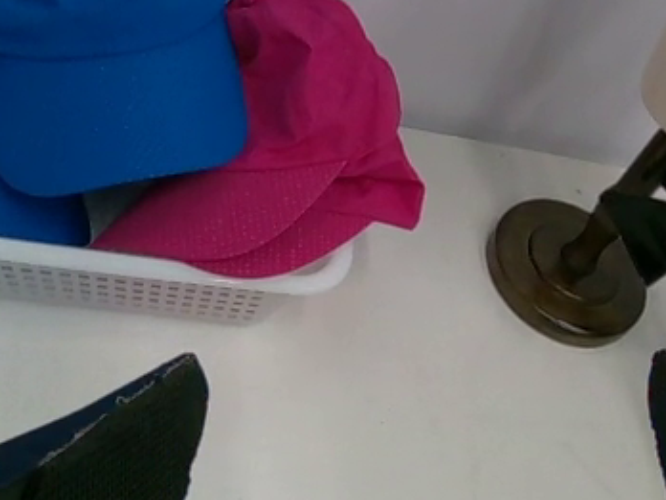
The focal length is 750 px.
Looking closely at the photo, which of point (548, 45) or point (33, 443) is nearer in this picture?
point (33, 443)

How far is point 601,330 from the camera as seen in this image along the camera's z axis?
62.3cm

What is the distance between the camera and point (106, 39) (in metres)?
0.464

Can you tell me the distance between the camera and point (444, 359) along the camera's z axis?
585 mm

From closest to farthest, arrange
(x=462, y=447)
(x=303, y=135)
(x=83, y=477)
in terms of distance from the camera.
(x=83, y=477)
(x=303, y=135)
(x=462, y=447)

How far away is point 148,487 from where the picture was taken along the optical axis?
125mm

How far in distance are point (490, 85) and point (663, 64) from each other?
0.804 ft

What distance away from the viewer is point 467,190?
2.335ft

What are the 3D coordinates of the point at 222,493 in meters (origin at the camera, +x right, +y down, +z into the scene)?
(-0.069, 0.154, 0.480)

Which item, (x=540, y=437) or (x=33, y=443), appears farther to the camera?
(x=540, y=437)

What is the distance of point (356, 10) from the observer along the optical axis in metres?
0.647

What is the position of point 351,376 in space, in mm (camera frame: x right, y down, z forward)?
(15, 94, 555)

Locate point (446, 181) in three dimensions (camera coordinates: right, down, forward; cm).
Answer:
(11.0, -6.6, 71.2)

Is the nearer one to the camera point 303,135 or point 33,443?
point 33,443

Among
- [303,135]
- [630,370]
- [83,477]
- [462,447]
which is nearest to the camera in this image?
[83,477]

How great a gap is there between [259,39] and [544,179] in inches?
14.36

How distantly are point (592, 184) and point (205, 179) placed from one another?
17.84 inches

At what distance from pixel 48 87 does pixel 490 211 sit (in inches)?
15.67

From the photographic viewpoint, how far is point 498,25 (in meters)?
0.665

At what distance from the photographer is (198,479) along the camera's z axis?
1.582 ft

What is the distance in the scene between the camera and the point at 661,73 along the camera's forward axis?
489 mm

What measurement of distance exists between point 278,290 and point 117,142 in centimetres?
12.5

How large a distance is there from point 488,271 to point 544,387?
118mm
